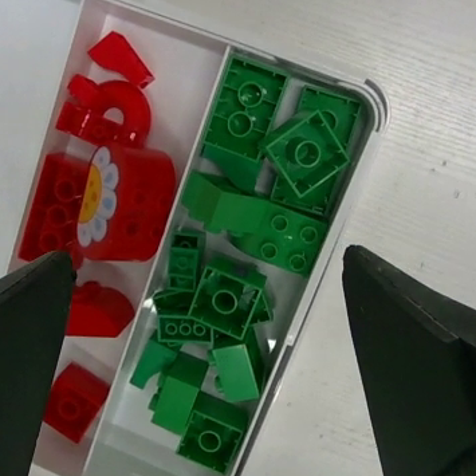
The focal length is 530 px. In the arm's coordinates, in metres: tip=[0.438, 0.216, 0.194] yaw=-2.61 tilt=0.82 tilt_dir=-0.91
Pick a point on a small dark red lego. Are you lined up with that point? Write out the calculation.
Small dark red lego: pixel (78, 394)
Spot straight below the gripper: (247, 213)
Offset right in the picture ≈ -0.104 m
Offset up in the picture ≈ -0.112 m
Picture right, in the arm's axes = (cos(yaw), sin(yaw)) = (cos(-2.61), sin(-2.61)) = (-0.862, -0.507)
Picture up, in the arm's axes = (-sin(yaw), cos(yaw)) = (0.507, -0.862)
Move = offset right * picture right + offset up * picture up = -0.104 * (-0.862, -0.507) + (-0.112) * (0.507, -0.862) = (0.033, 0.149) m
Target = tip + move = (0.438, 0.216) + (0.033, 0.149) = (0.471, 0.365) m
Length of the move = sqrt(0.033^2 + 0.149^2) = 0.153 m
Lined up (within 0.02 m)? 0.153 >= 0.02, so no
